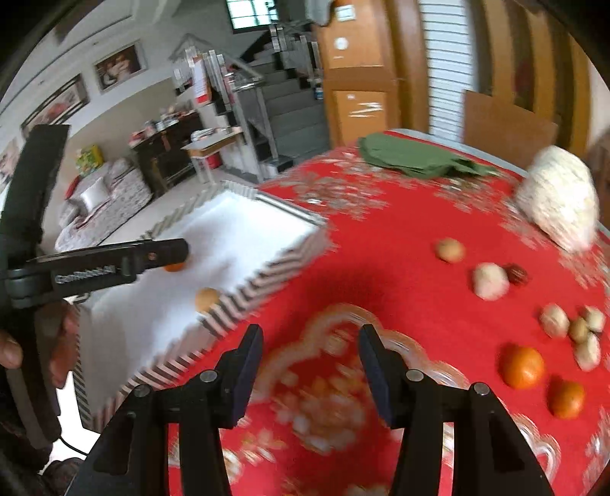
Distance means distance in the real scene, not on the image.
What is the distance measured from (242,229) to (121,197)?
3146mm

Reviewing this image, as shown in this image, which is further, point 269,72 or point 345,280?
point 269,72

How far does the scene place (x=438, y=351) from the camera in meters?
0.155

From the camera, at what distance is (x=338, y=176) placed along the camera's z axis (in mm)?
357

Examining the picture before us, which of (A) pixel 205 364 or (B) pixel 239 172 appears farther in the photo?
(B) pixel 239 172

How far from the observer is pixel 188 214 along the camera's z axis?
0.327 meters

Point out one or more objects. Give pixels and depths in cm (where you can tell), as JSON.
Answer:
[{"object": "tray", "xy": [267, 274], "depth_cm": 19.4}, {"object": "white mesh bag", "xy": [559, 198]}, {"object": "green cloth", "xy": [416, 156], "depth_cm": 33.3}]

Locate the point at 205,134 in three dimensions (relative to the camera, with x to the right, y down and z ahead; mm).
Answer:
(-1175, -1581, 2215)

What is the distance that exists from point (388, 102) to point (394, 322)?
3.211ft

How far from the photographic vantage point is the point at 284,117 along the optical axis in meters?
2.069

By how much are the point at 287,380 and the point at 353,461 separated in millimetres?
79

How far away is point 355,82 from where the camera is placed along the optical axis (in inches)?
30.82

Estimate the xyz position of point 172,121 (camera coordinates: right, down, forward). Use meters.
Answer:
(-1.801, -1.998, 2.298)

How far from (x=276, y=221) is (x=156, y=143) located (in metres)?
3.145

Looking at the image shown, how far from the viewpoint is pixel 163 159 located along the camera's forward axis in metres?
2.431

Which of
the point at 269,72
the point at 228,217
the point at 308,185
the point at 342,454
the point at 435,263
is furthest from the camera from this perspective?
the point at 269,72

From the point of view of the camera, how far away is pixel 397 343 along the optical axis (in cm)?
16.8

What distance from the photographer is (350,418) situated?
137 mm
